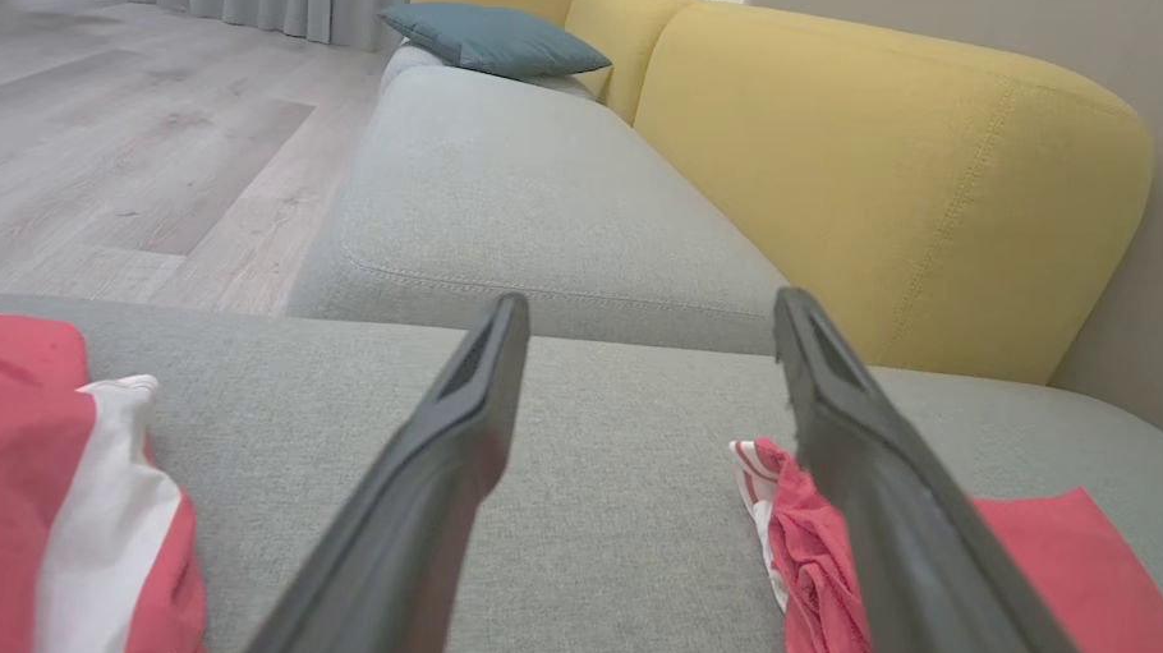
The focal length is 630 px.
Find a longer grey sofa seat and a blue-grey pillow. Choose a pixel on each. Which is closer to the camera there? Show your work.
Longer grey sofa seat: at (519, 191), depth ≈ 75.0 cm
Blue-grey pillow: at (492, 38), depth ≈ 161.0 cm
Comparison: 75.0 < 161.0
Answer: longer grey sofa seat
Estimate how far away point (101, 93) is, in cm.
171.3
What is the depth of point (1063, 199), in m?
0.672
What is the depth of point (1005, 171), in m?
0.646
